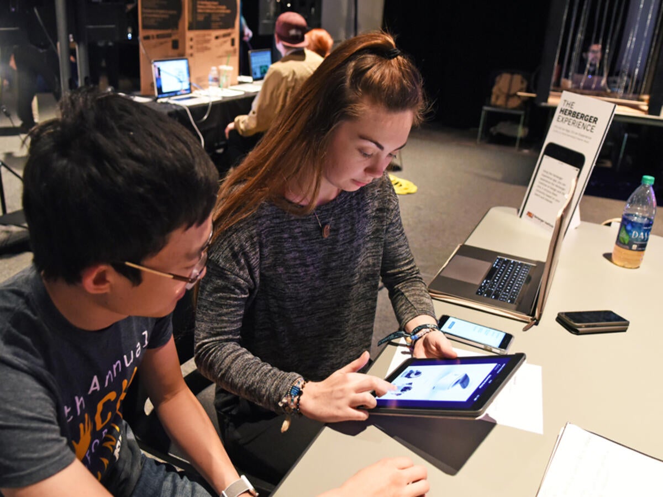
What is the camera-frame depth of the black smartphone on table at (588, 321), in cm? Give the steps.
Edge pixels: (559, 323), (628, 320)
Actual span parallel to the image plane ≈ 17.1 cm
Span in the image = √((628 - 559)² + (323 - 320)²) = 69 px
Focal length ≈ 550 px
Distance from the camera = focal length · actual span / span in the image = 550 · 17.1 / 69 = 136.3 cm
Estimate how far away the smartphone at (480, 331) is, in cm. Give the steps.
Edge pixels: (437, 323), (510, 345)
Actual span parallel to the image plane ≈ 17.3 cm
Span in the image = √((510 - 437)² + (345 - 323)²) = 76 px
Distance from the camera = focal length · actual span / span in the image = 550 · 17.3 / 76 = 125.2 cm
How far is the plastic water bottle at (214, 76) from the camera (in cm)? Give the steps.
Edge pixels: (213, 66), (214, 87)
Actual span parallel to the image plane ≈ 18.4 cm
Span in the image = √((214 - 213)² + (87 - 66)²) = 21 px
Distance from the camera = focal length · actual span / span in the image = 550 · 18.4 / 21 = 481.9 cm
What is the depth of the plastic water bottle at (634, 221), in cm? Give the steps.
Edge pixels: (649, 175), (624, 268)
Actual span parallel to the image plane ≈ 29.4 cm
Span in the image = √((649 - 624)² + (268 - 175)²) = 96 px
Distance from the camera = focal length · actual span / span in the image = 550 · 29.4 / 96 = 168.4 cm
